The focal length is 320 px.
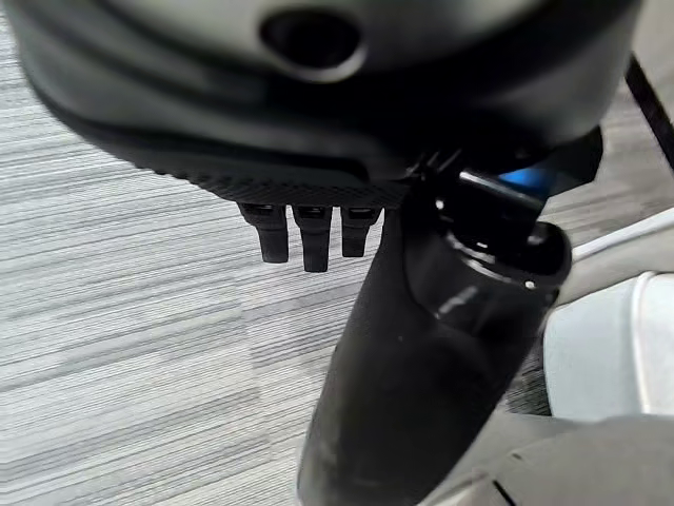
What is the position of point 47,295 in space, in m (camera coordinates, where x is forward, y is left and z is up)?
(0.548, 0.523, -0.051)

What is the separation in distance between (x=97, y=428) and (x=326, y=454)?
1.975 ft

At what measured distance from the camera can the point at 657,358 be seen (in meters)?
0.339

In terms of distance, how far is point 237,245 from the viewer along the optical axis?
594 mm

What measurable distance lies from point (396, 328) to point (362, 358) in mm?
18

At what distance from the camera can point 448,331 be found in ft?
0.251

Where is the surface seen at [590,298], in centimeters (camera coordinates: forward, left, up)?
(44.1, -33.0, -4.5)

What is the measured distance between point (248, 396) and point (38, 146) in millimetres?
619

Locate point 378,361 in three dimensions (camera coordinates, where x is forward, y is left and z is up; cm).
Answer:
(9.0, -0.8, -2.7)

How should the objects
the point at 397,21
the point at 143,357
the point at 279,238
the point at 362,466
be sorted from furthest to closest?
1. the point at 143,357
2. the point at 279,238
3. the point at 362,466
4. the point at 397,21

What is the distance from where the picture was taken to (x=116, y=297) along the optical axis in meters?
0.557

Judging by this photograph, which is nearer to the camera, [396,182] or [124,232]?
[396,182]

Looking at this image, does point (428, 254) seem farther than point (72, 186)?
No

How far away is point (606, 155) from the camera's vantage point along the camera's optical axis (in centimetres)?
71.1

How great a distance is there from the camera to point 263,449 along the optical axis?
0.528 meters

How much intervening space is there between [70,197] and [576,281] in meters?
0.880

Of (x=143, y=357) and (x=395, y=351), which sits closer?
(x=395, y=351)

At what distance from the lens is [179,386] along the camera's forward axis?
0.537 metres

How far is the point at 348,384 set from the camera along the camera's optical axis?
0.326 ft

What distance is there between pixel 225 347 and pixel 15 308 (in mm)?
362

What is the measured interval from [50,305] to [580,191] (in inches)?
41.11

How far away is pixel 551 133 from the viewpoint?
62 millimetres

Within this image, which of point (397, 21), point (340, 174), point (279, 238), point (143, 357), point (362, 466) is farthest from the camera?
point (143, 357)
